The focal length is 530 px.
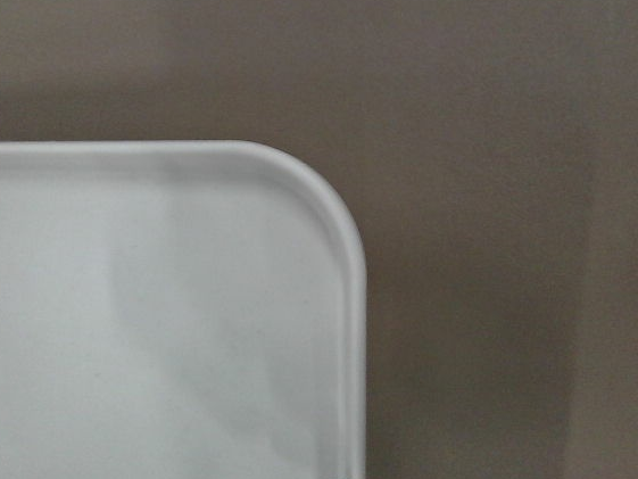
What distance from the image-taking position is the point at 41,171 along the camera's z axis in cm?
19.1

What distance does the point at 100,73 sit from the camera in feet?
0.637

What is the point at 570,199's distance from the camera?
0.160 metres

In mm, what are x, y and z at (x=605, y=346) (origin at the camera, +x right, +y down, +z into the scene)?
(90, 33, 167)

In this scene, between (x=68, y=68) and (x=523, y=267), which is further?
(x=68, y=68)

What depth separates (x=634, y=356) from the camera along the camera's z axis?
16.5 cm

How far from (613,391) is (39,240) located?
20.3 centimetres

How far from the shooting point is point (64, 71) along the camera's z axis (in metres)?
0.198

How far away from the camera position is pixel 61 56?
198 millimetres

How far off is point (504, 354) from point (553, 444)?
0.034 m

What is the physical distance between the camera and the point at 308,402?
0.182m

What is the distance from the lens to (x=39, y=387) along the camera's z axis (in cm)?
19.5

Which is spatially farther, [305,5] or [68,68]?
[68,68]

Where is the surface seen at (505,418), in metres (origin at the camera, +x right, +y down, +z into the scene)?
(0.063, 0.060, 0.179)

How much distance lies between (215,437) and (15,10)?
0.178 m

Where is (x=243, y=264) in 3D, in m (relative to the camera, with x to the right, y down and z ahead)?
(-0.026, 0.009, 0.182)

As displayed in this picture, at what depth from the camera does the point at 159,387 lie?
0.619ft

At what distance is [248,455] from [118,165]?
112 millimetres

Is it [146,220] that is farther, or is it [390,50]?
[146,220]

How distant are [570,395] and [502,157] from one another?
0.263ft

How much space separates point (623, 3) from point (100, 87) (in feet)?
0.573
